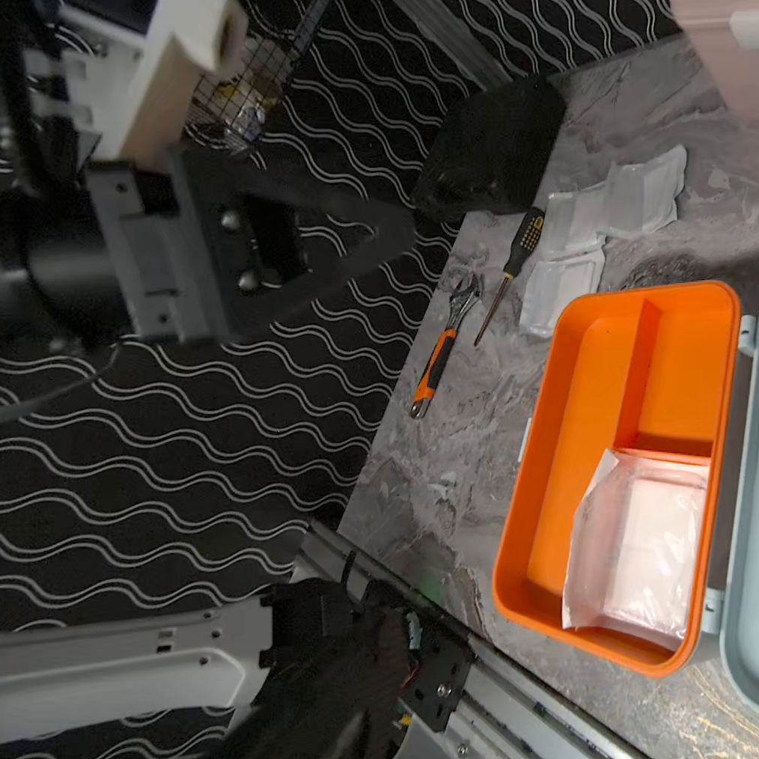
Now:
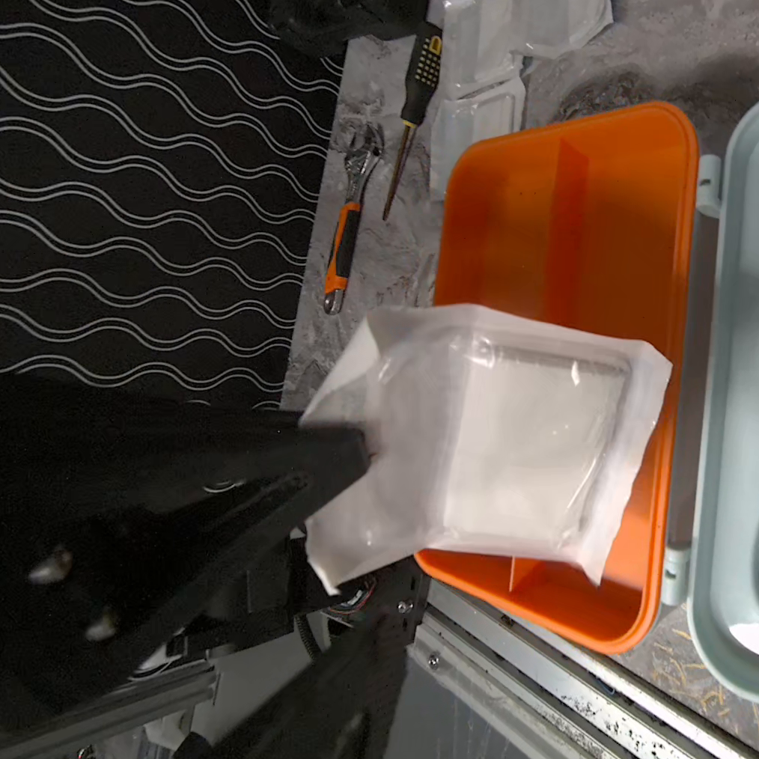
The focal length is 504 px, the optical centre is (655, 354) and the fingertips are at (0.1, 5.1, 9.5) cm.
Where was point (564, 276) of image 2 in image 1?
[637, 395]
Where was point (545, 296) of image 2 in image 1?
[622, 409]
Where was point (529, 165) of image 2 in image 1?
[618, 314]
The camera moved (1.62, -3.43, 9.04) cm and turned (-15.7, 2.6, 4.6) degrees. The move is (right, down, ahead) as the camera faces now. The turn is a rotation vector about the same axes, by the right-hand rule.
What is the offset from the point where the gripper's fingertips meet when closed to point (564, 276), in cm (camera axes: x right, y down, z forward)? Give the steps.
Match in image 1: (637, 395)
Lens distortion: small
Without the rotation = (637, 395) rotated by (15.7, -2.6, -4.6) degrees = (611, 258)
Shift in x = 611 - 564 = 47 px
Pixels from centre = 611 - 655 = -44 px
Depth = (focal length * move right - pixels from centre * move ahead) / shift = (504 * 1.62 - (-44) * 9.04) / 47 = (816.48 - (-397.76)) / 47 = 1214.24 / 47 = 25.8 cm
Right of the camera ~ -4.6 cm
Down from the camera ~ -3.7 cm
From the fingertips = (right, down, depth) - fingertips = (-4.6, -3.7, 25.8) - (0.1, 5.1, 9.5) = (-4.7, -8.8, 16.3) cm
Would the fingertips close on that exact spot? no
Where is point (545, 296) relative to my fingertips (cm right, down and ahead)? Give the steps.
Match in image 1: (622, 409)
Lens distortion: small
Without the rotation = (622, 409) rotated by (15.7, -2.6, -4.6) degrees = (597, 273)
Shift in x = 597 - 545 = 52 px
Pixels from centre = 597 - 655 = -58 px
Depth = (focal length * move right - pixels from centre * move ahead) / shift = (504 * 1.62 - (-58) * 9.04) / 52 = (816.48 - (-524.32)) / 52 = 1340.8 / 52 = 25.8 cm
Right of the camera ~ -5.6 cm
Down from the camera ~ -2.8 cm
From the fingertips = (right, down, depth) - fingertips = (-5.6, -2.8, 25.8) - (0.1, 5.1, 9.5) = (-5.7, -7.9, 16.3) cm
Would the fingertips close on that exact spot? no
